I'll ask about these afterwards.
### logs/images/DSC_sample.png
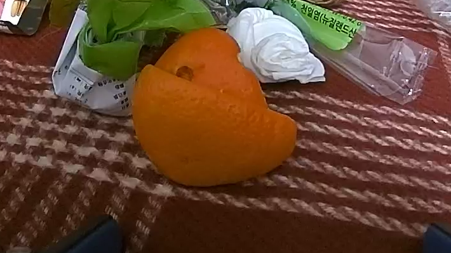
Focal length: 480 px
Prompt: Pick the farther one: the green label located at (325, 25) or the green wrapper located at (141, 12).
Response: The green label.

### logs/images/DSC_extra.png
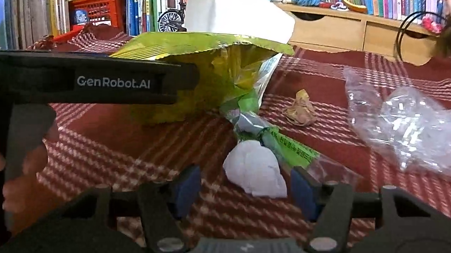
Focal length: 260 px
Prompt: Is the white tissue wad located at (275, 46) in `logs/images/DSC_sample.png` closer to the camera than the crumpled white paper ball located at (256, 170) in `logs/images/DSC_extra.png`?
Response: No.

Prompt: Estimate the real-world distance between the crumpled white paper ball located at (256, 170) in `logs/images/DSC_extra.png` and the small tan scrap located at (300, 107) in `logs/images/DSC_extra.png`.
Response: 0.115 meters.

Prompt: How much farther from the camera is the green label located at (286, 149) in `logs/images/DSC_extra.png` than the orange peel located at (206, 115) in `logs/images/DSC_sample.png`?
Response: 0.043 meters.

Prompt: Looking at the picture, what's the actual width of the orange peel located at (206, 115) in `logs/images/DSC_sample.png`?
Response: 0.049 meters.

